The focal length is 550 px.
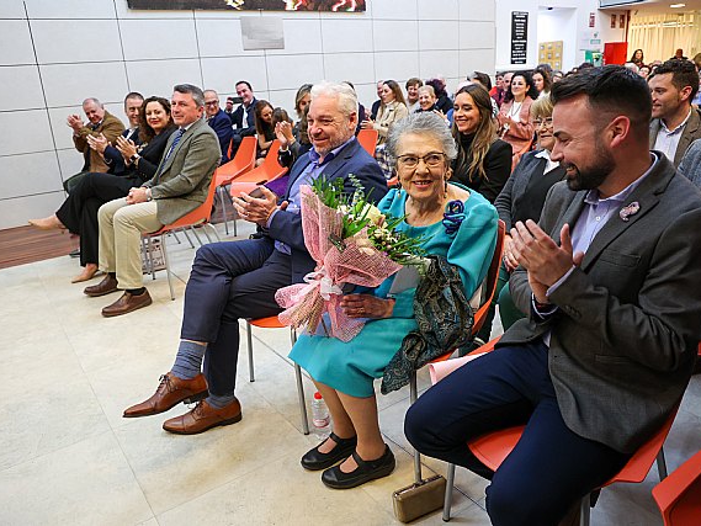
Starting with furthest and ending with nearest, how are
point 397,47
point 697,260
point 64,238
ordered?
point 397,47 → point 64,238 → point 697,260

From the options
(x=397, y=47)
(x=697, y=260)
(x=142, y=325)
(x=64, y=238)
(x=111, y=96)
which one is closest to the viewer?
(x=697, y=260)

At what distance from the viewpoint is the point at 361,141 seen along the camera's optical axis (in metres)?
5.47

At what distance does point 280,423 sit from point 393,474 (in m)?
0.65

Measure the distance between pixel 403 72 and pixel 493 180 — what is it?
743 centimetres

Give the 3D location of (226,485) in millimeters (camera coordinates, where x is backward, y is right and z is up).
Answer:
(-2172, -489, -877)

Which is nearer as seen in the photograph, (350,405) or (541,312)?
(541,312)

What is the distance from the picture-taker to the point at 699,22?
18.5 meters

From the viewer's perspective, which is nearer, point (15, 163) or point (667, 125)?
point (667, 125)

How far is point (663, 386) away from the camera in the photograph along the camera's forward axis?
1.38m

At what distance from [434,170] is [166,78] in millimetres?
6701

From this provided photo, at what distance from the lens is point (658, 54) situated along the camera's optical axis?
18.8m

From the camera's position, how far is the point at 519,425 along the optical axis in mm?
1611

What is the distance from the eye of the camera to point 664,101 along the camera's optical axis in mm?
3169

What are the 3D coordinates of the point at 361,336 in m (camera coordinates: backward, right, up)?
(-1.95, 0.04, -0.26)

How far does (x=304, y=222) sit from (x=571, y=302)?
0.91m

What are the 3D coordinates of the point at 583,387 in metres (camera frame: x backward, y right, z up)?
(-1.43, 0.60, -0.32)

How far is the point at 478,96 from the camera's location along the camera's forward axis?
314cm

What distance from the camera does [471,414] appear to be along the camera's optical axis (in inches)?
62.0

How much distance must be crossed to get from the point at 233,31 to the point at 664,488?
818cm

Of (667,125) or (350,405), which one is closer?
(350,405)

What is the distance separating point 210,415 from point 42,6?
20.8 feet

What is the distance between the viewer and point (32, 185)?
6900 millimetres
